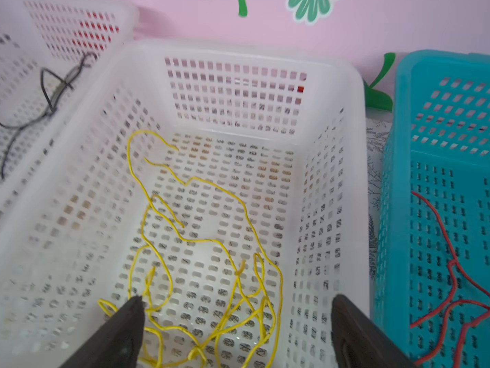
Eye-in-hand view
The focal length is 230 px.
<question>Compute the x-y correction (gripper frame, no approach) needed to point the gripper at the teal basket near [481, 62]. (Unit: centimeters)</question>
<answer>22.9 cm to the right, 8.2 cm up</answer>
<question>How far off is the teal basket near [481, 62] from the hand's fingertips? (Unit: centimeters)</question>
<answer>~29.7 cm</answer>
